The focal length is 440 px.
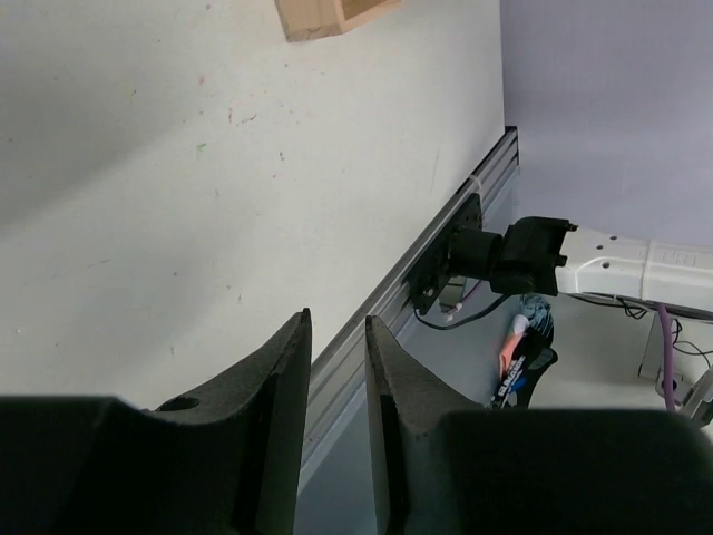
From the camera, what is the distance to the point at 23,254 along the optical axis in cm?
20.2

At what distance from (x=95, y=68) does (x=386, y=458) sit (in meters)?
0.235

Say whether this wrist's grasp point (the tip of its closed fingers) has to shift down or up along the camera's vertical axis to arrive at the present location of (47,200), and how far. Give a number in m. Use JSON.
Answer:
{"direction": "up", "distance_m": 0.051}

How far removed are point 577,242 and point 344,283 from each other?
256 millimetres

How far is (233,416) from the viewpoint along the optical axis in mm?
63

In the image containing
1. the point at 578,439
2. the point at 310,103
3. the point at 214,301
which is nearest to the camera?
the point at 578,439

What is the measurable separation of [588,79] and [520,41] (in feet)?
0.373

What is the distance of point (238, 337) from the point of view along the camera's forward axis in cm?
32.2

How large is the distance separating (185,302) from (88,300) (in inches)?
2.32

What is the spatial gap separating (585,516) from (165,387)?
29.0cm

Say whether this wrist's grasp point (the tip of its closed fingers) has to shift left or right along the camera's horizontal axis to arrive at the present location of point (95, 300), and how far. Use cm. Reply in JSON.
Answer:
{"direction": "left", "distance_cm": 13.4}

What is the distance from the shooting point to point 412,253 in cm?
51.5

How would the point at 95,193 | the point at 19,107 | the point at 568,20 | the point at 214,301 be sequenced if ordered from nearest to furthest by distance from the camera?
the point at 19,107
the point at 95,193
the point at 214,301
the point at 568,20

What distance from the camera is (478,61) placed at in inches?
22.43

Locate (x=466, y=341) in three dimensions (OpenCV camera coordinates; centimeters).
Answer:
(18.6, 11.9, 72.6)

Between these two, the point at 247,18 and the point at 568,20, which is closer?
the point at 247,18

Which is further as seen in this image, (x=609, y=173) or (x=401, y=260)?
(x=609, y=173)

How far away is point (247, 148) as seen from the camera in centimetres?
29.6

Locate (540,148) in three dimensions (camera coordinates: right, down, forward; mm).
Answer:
(314, -205, 732)

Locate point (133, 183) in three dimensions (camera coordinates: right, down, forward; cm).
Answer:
(-12.2, -4.8, 23.8)

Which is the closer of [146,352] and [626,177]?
[146,352]

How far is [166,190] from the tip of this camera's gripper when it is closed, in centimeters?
16.1

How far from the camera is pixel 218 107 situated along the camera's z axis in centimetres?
27.2

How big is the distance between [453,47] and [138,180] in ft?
1.363

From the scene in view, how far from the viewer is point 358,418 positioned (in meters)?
0.479

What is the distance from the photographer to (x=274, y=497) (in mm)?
91

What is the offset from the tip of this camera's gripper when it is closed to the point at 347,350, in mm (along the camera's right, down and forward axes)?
(-2, 63, 289)
